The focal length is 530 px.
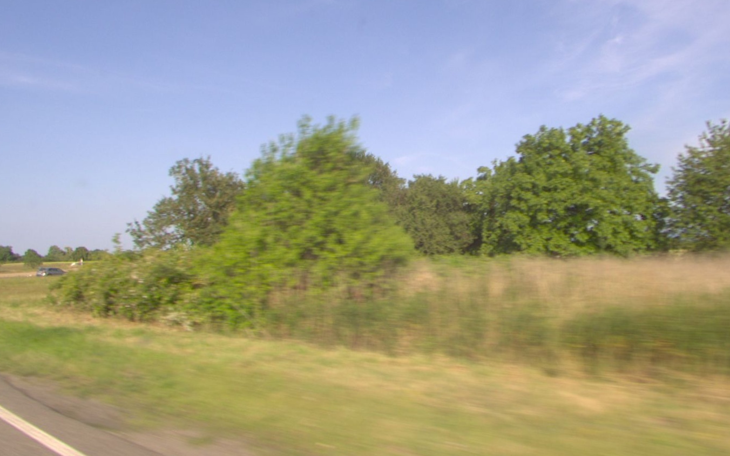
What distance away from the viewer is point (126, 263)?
16873 millimetres

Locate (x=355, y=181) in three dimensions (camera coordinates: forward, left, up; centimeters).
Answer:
(1359, 22, 114)

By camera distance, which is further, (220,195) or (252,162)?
(220,195)

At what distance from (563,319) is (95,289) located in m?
13.6

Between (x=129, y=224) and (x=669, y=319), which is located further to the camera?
(x=129, y=224)

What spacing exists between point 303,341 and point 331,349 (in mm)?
1012

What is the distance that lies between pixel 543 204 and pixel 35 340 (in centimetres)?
2953

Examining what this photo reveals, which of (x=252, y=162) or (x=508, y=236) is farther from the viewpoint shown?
(x=508, y=236)

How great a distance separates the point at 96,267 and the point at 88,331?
5.58m

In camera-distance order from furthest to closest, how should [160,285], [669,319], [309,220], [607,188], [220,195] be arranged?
[607,188] → [220,195] → [160,285] → [309,220] → [669,319]

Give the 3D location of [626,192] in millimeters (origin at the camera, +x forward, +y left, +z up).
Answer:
(34450, -17531, 2303)

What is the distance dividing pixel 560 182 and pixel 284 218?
26941mm

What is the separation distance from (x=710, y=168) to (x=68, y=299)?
31.8 metres

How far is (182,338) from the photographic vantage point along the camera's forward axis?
10.9 m

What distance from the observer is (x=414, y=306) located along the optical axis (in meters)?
9.03

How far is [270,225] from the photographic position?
12.7 m

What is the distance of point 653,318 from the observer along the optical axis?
672cm

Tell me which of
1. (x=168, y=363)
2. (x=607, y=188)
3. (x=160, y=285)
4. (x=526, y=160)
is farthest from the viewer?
(x=526, y=160)

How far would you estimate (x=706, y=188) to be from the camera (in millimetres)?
29992

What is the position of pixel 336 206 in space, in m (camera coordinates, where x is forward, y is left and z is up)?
(12.30, 0.64, 0.45)

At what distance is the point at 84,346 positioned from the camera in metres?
9.37

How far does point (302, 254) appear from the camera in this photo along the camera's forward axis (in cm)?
1247

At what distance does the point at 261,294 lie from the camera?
37.5ft
